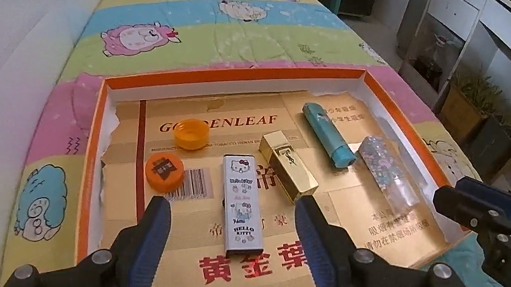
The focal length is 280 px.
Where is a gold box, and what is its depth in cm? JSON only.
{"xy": [297, 180], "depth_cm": 20.4}
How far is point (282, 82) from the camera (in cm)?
30.1
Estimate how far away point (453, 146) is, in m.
0.283
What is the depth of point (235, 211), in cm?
18.8
